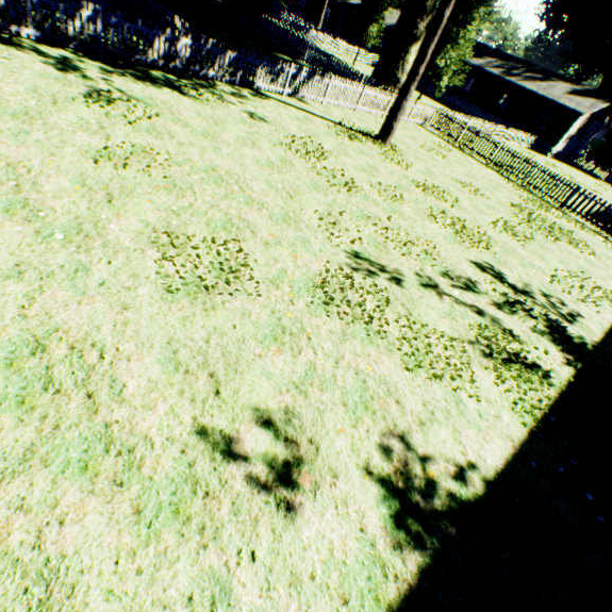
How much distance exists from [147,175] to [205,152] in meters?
2.17

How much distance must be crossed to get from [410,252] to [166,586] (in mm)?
7460

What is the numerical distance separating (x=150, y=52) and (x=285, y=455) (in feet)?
45.4

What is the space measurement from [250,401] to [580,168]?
164 ft

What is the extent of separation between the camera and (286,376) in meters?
4.42

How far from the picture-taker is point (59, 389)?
3314 mm

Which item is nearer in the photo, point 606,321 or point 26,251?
point 26,251

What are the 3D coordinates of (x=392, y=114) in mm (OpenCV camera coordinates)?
(3704, -8280, 14717)

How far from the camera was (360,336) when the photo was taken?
549cm

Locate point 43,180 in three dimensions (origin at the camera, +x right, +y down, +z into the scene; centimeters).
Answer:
(-431, -206, 544)

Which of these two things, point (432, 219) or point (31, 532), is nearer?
point (31, 532)

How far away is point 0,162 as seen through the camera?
5384 millimetres

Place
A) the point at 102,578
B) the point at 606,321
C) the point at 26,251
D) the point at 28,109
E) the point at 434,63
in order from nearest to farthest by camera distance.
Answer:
the point at 102,578 → the point at 26,251 → the point at 28,109 → the point at 606,321 → the point at 434,63

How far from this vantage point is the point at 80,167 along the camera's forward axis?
6.05m

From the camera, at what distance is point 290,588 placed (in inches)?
114

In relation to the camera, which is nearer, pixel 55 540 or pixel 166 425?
pixel 55 540

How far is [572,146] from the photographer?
39.0 meters

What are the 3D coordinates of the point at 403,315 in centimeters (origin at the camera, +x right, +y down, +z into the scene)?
(179, 17, 630)

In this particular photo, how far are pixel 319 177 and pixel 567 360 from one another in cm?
749

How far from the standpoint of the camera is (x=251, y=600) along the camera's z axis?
8.98 feet

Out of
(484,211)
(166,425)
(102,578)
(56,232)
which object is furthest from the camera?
(484,211)

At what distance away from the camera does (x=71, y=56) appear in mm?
9820

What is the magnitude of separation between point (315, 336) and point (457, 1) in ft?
88.6
